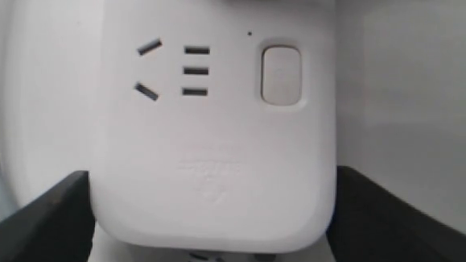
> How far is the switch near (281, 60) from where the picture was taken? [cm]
11.4 centimeters
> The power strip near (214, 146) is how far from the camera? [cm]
11.0 centimeters
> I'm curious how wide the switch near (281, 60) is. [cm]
1.1 centimeters
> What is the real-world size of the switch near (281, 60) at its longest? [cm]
1.7 centimeters
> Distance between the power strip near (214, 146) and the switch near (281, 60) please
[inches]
1.2 inches
